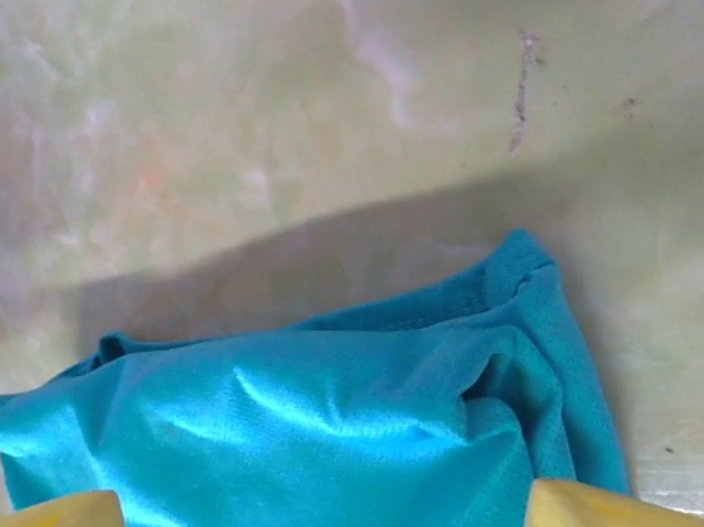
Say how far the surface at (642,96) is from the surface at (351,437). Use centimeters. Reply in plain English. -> 10.2 centimetres
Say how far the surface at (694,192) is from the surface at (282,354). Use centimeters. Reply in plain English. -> 10.1 centimetres
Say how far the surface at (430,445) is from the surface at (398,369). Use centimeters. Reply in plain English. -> 1.9 centimetres
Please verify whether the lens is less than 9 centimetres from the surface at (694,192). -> Nope.
